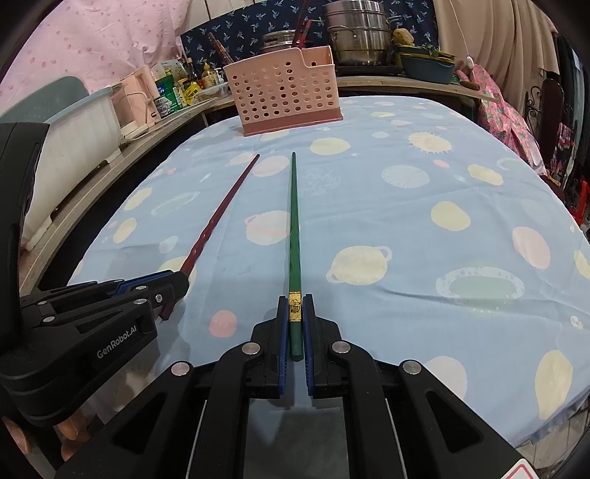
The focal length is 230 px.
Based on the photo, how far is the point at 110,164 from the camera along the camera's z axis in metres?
0.349

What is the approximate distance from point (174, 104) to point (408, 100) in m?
0.881

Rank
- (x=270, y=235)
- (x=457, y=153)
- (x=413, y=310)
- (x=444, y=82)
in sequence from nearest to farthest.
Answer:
(x=413, y=310)
(x=270, y=235)
(x=457, y=153)
(x=444, y=82)

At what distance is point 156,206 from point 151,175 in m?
0.175

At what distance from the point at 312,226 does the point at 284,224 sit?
23 millimetres

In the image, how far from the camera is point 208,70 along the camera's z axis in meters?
0.852

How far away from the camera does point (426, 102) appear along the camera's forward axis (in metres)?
0.417

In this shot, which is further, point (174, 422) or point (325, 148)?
point (325, 148)

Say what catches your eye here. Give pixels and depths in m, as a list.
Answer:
- green chopstick (294,221): 0.179 m
- red chopstick (219,211): 0.216 m

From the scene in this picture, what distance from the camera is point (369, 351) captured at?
0.339 feet

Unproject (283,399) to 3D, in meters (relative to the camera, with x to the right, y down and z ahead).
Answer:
(-0.006, 0.074, 0.094)

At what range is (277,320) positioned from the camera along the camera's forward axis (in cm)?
9.6

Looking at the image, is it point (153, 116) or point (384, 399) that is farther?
point (153, 116)

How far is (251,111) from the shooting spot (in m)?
0.351

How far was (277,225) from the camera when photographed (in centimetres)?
18.6

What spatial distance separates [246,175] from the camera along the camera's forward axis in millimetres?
260

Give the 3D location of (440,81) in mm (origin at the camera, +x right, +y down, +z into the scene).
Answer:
(547, -634, 564)

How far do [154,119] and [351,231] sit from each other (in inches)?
34.08
